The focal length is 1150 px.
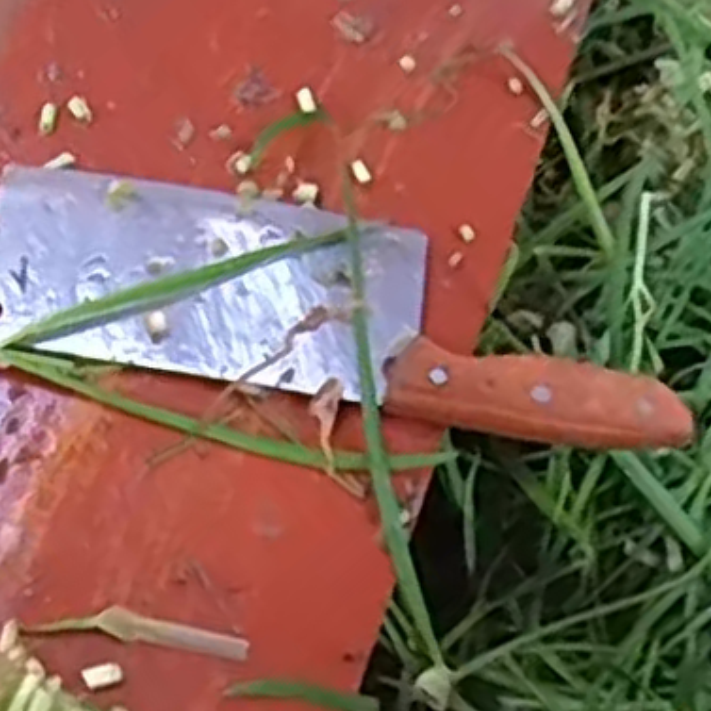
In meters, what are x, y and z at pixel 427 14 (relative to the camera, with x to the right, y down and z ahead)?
(0.033, -0.158, 0.528)

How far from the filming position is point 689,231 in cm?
60.5

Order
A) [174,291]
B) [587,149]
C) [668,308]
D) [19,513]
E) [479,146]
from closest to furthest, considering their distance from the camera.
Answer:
[19,513] → [174,291] → [479,146] → [668,308] → [587,149]

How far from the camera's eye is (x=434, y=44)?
0.524 m

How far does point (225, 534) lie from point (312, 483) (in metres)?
0.037

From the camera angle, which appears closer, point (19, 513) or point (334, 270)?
point (19, 513)

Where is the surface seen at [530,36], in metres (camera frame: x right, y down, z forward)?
(0.082, -0.149, 0.536)

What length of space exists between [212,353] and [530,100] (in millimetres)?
193

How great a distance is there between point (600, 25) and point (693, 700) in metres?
0.400

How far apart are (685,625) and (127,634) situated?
0.839 feet

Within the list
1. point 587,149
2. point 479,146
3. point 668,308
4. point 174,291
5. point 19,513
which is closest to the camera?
point 19,513

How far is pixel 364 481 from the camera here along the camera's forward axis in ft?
1.401

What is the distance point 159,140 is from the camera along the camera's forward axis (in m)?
0.476

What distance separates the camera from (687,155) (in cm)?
63.6

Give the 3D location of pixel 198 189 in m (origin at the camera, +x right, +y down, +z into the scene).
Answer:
(-0.064, -0.068, 0.463)

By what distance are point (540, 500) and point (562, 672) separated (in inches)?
3.13

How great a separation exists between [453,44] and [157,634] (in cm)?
29.9

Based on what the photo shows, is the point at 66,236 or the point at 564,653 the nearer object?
the point at 66,236

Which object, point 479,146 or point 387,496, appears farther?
point 479,146

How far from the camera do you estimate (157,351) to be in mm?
430

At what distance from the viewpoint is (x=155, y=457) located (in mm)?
418

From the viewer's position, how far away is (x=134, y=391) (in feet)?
1.394

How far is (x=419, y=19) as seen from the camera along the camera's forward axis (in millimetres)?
526
